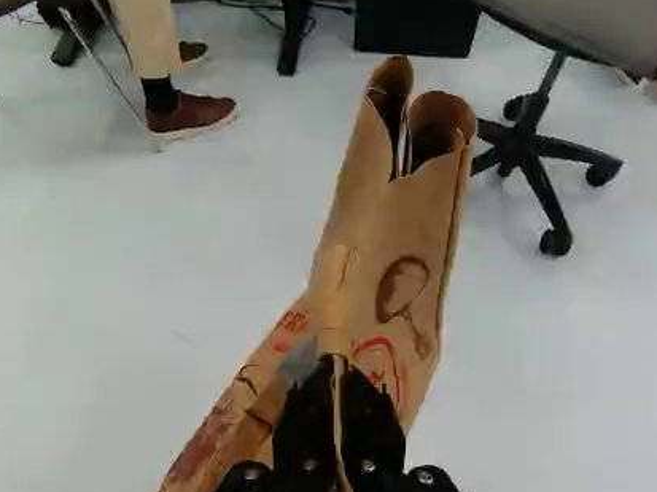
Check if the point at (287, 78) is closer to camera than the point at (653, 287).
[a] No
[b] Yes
[a] No
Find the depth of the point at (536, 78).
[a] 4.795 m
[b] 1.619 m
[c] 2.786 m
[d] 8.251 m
[b] 1.619 m
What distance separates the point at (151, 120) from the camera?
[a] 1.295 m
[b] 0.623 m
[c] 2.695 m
[a] 1.295 m
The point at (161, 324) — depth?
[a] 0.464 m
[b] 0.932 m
[b] 0.932 m
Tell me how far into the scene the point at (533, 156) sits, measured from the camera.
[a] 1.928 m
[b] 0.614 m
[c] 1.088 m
[c] 1.088 m
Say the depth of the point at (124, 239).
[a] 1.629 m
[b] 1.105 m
[b] 1.105 m
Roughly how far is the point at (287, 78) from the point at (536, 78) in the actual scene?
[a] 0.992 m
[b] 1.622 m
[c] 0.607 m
[a] 0.992 m
